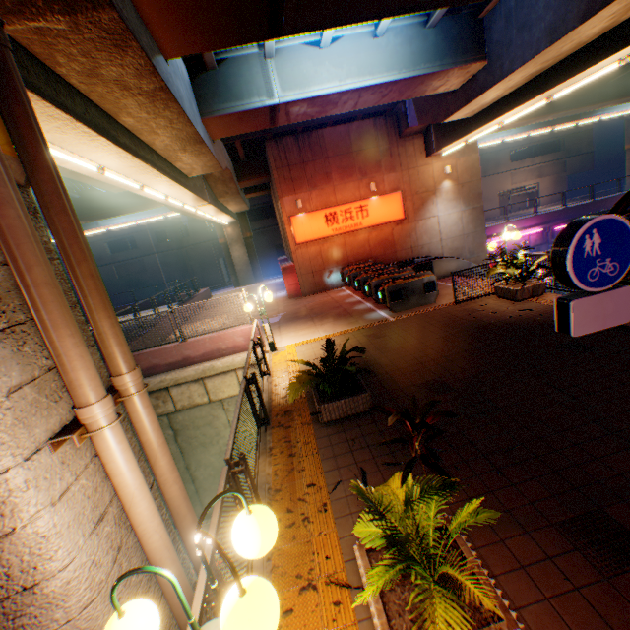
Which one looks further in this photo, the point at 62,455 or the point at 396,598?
the point at 396,598

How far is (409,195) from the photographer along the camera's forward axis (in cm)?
1878

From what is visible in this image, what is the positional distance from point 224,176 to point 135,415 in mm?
16978

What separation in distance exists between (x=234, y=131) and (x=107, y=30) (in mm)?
7605

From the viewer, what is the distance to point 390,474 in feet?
15.0

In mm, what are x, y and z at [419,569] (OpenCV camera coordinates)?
(837, 2031, 2514)

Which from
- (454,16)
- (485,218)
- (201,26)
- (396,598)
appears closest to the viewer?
(396,598)

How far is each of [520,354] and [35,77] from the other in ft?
32.0

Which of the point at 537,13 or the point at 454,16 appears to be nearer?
the point at 537,13

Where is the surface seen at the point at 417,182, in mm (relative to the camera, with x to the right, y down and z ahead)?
(6098, -7848, 18672)

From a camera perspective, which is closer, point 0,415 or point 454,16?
point 0,415

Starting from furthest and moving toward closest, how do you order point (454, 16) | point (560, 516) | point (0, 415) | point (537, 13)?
point (454, 16) → point (537, 13) → point (560, 516) → point (0, 415)

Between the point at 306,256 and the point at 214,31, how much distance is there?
12914mm

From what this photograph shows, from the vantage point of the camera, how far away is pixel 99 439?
2270mm

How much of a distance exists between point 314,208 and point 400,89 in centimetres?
792

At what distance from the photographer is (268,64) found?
32.0 feet

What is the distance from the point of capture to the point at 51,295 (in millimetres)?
2051

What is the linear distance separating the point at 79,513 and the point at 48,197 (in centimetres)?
233

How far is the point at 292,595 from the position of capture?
331 centimetres

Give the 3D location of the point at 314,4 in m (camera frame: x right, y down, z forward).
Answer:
(-0.01, -5.92, 6.00)

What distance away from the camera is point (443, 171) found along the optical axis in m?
18.7

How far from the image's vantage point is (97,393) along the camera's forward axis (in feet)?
7.36

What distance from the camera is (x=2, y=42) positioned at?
85.1 inches
